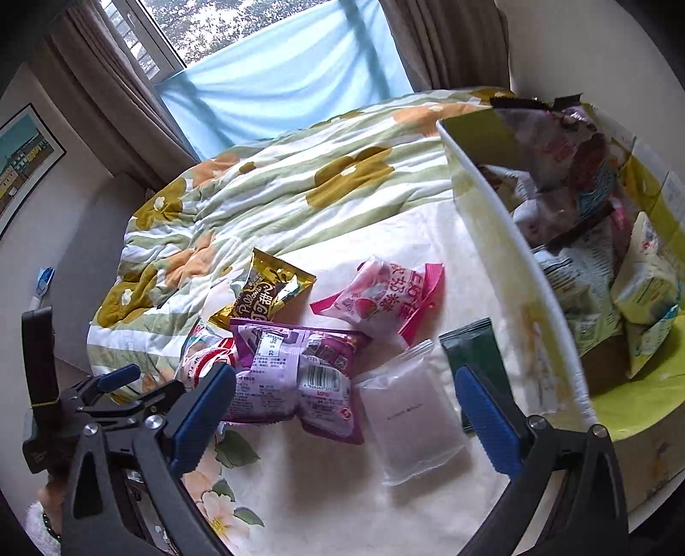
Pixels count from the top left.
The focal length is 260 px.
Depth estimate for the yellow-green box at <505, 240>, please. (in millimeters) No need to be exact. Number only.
151
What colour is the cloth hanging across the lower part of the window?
Light blue
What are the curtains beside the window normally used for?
They are used to block light and give privacy.
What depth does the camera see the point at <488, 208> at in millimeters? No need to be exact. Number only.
165
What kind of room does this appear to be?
A bedroom
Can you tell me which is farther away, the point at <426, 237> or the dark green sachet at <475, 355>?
point at <426, 237>
